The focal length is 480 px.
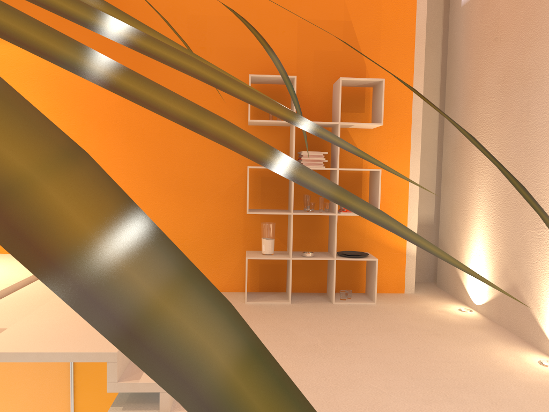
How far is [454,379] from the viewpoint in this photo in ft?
9.01

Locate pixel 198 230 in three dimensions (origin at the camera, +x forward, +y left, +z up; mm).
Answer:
(4545, 730, -233)

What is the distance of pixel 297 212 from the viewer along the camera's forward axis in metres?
4.22

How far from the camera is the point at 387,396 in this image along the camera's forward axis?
2.52 m

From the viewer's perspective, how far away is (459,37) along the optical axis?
15.0 feet

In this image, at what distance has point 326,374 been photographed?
9.11 ft

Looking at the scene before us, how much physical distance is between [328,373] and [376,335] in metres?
0.79

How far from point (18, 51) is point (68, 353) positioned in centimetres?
326

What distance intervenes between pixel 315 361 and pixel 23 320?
1.73 meters

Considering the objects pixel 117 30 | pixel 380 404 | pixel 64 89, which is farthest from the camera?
pixel 64 89

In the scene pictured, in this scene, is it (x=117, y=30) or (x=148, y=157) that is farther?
(x=148, y=157)

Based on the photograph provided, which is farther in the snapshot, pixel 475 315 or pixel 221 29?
pixel 221 29

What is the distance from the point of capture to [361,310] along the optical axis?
13.4 feet

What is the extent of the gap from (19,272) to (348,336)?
2.58 meters

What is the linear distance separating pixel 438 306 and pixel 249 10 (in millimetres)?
3213

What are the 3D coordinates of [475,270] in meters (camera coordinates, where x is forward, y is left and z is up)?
(4.17, -1.77, -0.56)

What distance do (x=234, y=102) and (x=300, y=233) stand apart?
1.40 metres

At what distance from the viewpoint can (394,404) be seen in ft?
8.00

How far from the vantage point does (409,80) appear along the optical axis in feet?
14.9

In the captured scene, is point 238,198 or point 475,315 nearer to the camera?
point 475,315

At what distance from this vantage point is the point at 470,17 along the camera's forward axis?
436 cm

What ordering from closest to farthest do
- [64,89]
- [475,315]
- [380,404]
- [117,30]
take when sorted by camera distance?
[117,30]
[380,404]
[475,315]
[64,89]

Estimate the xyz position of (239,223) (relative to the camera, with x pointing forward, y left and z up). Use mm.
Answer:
(4563, 332, -172)
